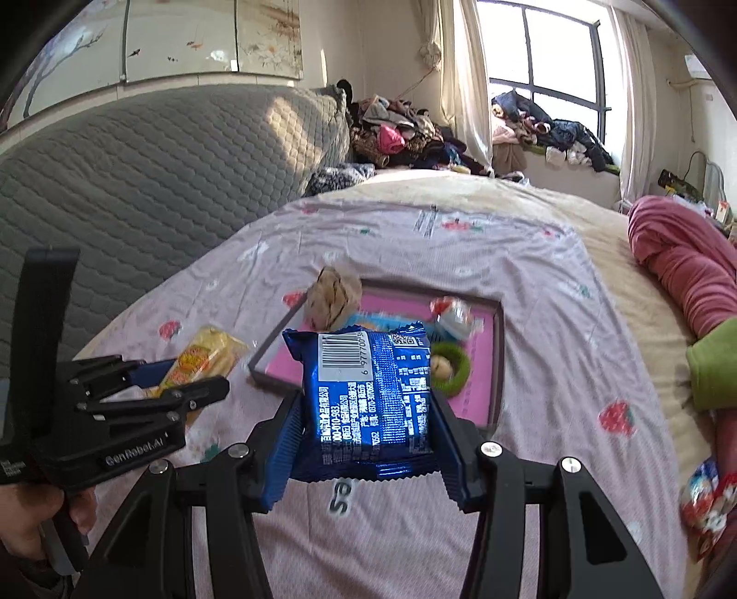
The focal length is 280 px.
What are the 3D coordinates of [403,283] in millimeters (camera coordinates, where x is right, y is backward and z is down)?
(61, -454, -63)

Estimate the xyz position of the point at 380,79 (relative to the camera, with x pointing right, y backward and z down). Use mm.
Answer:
(131, -1891, -2246)

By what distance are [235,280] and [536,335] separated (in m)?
0.58

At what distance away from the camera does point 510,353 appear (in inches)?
13.99

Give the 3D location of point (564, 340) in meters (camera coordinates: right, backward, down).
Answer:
(0.304, -0.356, 0.027)

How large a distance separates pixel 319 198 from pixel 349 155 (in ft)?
2.32

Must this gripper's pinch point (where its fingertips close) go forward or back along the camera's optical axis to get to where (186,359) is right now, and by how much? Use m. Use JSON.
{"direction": "forward", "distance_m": 0.049}

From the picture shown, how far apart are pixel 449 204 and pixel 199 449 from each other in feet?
3.20

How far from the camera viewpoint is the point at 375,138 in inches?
60.01

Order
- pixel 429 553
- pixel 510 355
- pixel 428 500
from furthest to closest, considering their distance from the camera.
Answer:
pixel 510 355 → pixel 428 500 → pixel 429 553

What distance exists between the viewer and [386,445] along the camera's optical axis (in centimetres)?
9.5

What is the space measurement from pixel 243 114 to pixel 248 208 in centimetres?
39.2

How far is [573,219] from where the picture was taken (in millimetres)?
826

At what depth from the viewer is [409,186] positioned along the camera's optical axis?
113.6cm

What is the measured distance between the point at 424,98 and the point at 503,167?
0.93m

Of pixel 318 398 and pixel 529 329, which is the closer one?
pixel 318 398

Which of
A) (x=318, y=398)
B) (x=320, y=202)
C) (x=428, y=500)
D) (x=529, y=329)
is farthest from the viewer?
(x=320, y=202)

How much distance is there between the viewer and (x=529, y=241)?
611mm

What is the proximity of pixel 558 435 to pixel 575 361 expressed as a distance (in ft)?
0.45

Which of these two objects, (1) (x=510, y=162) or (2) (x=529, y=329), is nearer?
(2) (x=529, y=329)

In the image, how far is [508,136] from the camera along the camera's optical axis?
6.071 feet

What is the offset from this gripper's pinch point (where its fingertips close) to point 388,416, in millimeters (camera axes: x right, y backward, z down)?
(7, 29, -2)

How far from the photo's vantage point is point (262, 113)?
0.87m

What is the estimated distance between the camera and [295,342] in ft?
0.40

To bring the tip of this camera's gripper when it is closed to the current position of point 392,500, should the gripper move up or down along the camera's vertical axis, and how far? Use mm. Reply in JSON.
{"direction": "down", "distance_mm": 127}

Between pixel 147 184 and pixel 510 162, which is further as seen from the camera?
pixel 510 162

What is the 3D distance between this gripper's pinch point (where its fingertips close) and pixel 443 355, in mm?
241
